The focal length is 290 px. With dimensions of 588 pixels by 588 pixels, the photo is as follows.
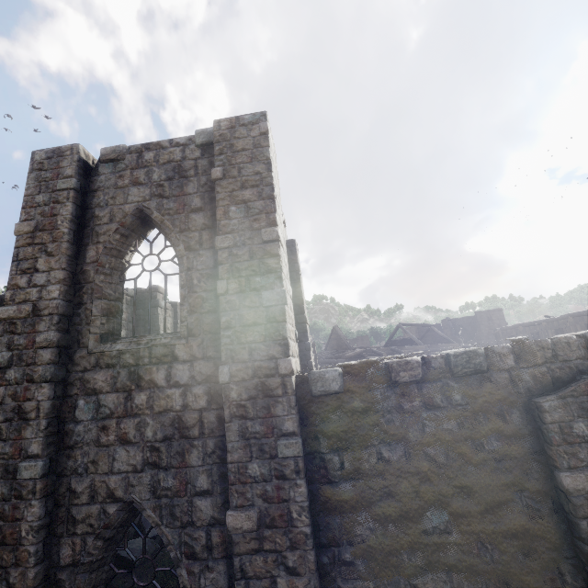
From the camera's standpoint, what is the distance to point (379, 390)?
5.41m

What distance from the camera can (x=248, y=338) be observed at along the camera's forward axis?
555cm

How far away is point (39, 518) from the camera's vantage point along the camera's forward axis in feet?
16.8

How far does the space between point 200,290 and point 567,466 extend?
7004 mm

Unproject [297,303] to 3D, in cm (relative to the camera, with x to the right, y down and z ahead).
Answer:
(12, 35, 1080)

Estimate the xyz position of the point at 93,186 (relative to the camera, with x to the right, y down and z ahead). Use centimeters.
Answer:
(-493, -263, 722)

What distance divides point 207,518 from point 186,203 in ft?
20.7

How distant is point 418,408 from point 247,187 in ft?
18.2

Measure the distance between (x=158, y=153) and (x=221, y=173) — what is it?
2090 millimetres

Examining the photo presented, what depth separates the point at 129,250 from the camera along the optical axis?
7.02m

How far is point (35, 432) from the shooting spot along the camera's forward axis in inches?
214

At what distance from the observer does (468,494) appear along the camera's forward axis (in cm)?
487

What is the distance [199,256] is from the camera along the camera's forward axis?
6.43 meters

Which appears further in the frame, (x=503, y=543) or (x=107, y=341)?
(x=107, y=341)

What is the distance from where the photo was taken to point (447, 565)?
4.66 metres

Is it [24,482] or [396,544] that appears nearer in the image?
[396,544]

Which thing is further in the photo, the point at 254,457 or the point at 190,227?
the point at 190,227

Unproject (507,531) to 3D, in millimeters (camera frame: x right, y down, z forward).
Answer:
(3411, 3793, 4695)

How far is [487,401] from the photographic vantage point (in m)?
5.17

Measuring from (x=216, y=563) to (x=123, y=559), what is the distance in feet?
15.8

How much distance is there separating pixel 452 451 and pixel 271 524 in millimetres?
3259
